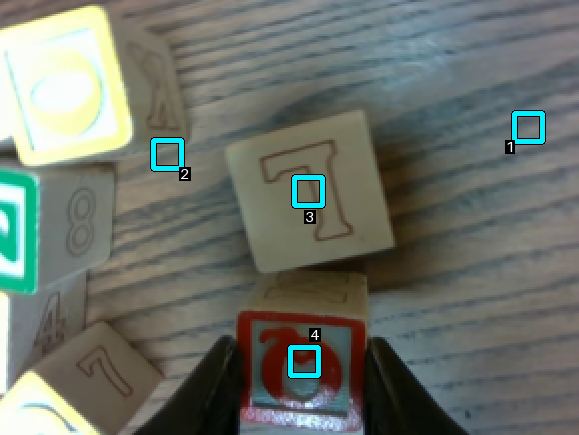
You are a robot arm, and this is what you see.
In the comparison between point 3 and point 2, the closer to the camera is point 3.
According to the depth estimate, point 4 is 8.5 centimeters from the camera.
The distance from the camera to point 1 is 9.9 centimeters.
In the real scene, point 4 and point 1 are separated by 8.2 centimeters, point to point.
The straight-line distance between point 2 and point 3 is 5.5 centimeters.
